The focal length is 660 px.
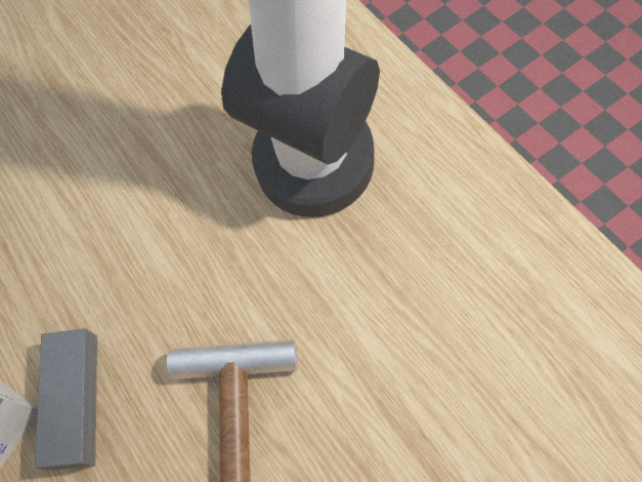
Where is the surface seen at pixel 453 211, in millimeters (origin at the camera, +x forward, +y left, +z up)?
(614, -120, 27)

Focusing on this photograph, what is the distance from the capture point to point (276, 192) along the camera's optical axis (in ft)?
1.964

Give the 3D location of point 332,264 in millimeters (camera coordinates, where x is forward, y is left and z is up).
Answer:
(604, -10, -21)

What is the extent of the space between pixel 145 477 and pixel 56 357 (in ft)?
0.425

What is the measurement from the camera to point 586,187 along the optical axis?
4.140 ft

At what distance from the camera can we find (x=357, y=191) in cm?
60.9

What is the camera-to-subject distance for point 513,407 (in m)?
0.545

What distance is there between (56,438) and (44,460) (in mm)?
20

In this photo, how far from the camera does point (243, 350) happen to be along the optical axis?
554mm

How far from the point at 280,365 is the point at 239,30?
1.235 ft

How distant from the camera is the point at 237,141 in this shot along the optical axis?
662 mm

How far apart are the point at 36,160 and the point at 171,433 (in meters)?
0.326

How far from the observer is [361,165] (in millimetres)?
600

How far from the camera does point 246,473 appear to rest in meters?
0.522

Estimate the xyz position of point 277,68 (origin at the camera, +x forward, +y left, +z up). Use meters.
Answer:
(0.465, 0.031, 0.122)

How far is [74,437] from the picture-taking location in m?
0.533
